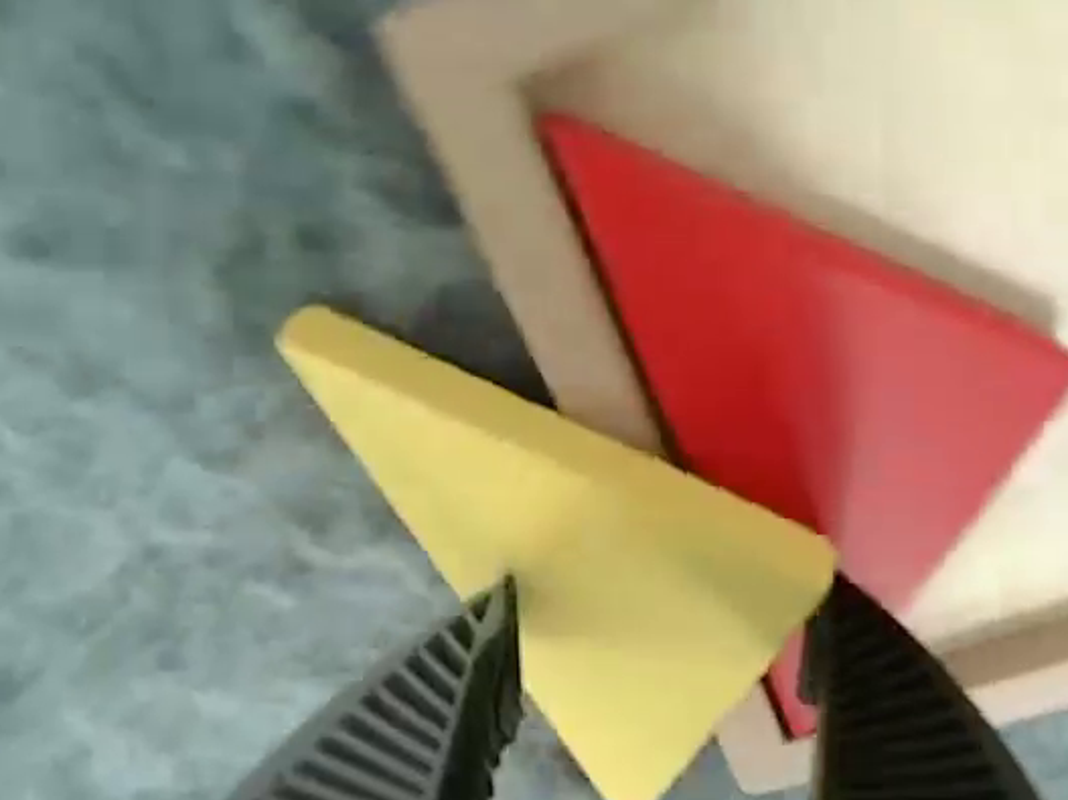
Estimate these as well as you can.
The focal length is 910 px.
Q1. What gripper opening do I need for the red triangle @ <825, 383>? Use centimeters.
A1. Something like 3.0 cm.

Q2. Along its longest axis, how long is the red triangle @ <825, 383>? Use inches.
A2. Around 2.5 in, longest side.

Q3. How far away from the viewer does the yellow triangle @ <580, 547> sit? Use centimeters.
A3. Somewhere near 11.1 cm.

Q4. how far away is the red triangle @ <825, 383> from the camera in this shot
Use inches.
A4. The red triangle @ <825, 383> sits about 4.2 in away.

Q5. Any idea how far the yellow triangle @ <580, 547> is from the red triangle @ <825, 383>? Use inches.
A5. approx 1.4 in

